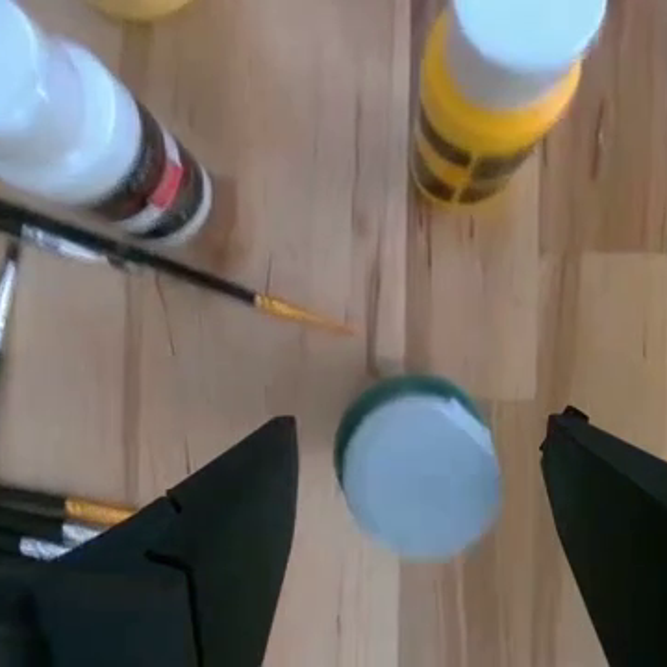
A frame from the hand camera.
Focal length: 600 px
### What distance is there between the dark label at (154, 171) and the white cap at (417, 473)? No need to be exact. Tell me briefly.
Straight line: 0.10 metres.

### To pick up the white cap, how wide is it across? No need to be exact. Tell me briefly.
0.03 metres

### How far away from the viewer does the yellow-bodied bottle sit? No need to be exact. Tell me briefly.
Estimated at 0.11 metres.

### whats closer to the camera the dark label or the white cap
Tell me briefly.
The white cap is nearer.

